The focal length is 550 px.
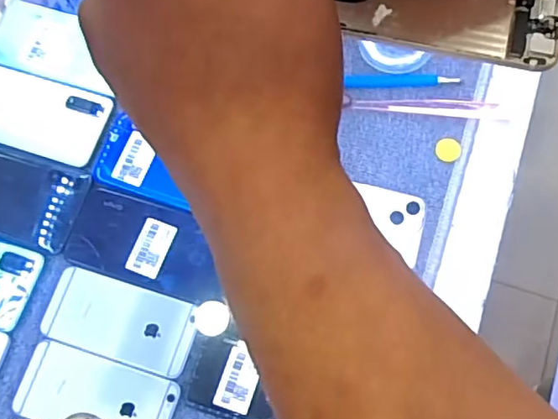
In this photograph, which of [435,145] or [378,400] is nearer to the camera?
[378,400]

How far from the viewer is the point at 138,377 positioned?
1.598 ft

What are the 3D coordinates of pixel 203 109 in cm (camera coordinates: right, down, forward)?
(-2.4, -3.2, 17.9)

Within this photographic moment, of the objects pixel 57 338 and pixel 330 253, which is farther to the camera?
pixel 57 338

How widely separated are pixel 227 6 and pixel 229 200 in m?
0.060

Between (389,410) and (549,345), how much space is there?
3.415 feet

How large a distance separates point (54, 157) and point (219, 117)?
0.422m

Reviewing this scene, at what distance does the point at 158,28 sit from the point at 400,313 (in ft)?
0.375

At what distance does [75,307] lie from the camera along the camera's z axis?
50.8 cm

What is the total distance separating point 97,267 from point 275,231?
383mm

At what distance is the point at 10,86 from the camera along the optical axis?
1.865 feet

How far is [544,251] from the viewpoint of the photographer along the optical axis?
1.093m

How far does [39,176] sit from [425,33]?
42.2cm

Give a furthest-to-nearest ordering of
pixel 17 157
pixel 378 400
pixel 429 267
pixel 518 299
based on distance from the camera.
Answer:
pixel 518 299 > pixel 17 157 > pixel 429 267 > pixel 378 400

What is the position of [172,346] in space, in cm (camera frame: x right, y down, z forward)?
(-9.2, 12.0, 49.1)

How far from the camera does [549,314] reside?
3.463 ft

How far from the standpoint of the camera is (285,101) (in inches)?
6.99

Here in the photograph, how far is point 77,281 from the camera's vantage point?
1.686ft

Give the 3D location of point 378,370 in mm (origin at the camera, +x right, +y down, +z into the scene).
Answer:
(28, 45, 152)

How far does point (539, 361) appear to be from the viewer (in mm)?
1026

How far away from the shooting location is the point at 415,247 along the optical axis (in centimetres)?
48.9

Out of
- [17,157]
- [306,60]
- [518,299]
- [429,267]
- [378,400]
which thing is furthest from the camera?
[518,299]

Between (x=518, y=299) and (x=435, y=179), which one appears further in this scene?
(x=518, y=299)
